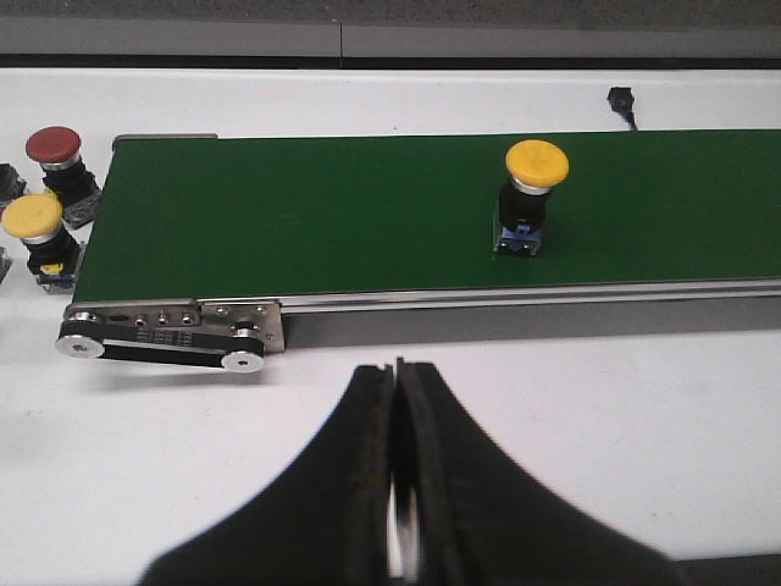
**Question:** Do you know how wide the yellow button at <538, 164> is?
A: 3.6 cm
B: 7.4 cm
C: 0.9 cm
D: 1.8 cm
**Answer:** A

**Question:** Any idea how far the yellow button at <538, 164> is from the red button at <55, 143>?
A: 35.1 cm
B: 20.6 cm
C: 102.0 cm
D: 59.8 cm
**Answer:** A

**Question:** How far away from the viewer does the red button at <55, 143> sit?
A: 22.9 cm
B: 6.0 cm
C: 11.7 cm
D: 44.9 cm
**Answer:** D

